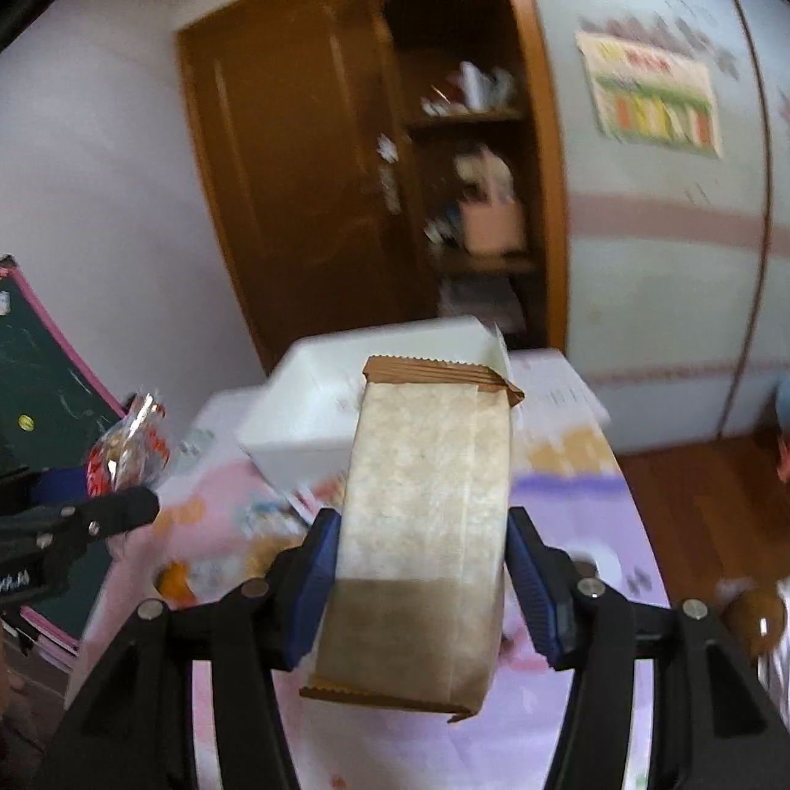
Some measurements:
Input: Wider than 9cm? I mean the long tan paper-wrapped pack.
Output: Nope.
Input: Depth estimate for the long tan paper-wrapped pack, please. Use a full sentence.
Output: The camera's distance to the long tan paper-wrapped pack comes out to 9.6cm.
